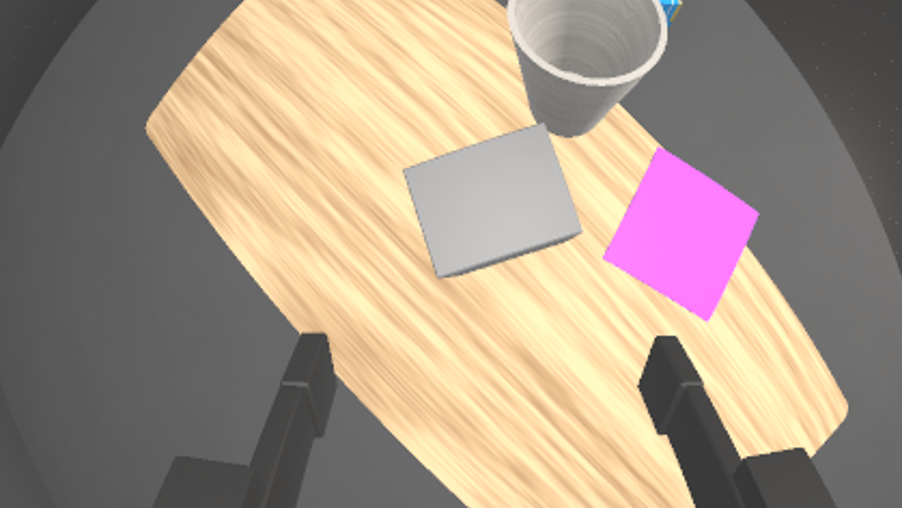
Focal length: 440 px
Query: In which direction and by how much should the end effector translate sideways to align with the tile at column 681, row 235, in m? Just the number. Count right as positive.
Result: 0.127
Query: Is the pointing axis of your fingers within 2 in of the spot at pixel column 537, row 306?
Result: No.
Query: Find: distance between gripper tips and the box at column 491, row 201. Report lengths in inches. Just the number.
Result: 4.0
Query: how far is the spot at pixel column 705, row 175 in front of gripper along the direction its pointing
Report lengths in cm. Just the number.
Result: 16.7
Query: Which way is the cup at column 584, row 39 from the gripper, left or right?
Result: right
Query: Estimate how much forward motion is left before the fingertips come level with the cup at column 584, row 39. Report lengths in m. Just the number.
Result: 0.171
